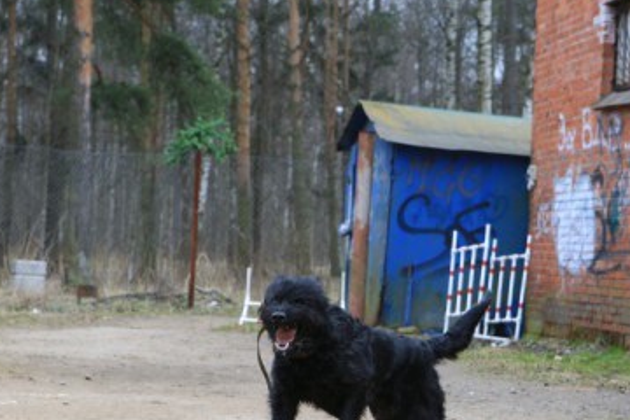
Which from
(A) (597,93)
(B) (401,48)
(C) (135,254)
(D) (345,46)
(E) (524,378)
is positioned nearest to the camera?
(E) (524,378)

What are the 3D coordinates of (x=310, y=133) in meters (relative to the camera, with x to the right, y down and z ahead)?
(-0.15, -2.67, 39.45)

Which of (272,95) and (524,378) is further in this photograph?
(272,95)

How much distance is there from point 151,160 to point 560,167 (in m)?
11.4

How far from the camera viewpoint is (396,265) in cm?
1410

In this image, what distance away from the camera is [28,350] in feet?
36.2

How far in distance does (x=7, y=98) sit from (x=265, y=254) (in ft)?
24.1

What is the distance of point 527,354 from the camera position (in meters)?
11.6

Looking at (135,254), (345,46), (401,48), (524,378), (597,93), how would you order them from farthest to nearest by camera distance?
(401,48) > (345,46) > (135,254) > (597,93) > (524,378)

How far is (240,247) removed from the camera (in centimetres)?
2406

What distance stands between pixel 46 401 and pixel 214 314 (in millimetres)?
9370

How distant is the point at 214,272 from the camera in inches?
856

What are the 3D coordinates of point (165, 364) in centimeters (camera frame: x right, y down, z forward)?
(-140, 145, 1048)

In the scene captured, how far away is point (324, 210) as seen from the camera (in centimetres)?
3331

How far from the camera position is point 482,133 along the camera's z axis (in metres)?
14.9

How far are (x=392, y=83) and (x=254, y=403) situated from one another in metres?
37.6

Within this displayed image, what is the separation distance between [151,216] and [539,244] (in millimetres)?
10878

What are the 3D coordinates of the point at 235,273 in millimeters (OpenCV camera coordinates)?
(-1604, 1292, 22591)

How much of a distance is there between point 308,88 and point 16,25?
10530 millimetres

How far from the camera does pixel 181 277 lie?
69.0ft

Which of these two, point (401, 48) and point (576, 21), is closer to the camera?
point (576, 21)

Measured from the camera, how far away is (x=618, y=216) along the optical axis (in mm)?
11357

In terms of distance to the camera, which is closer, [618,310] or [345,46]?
[618,310]
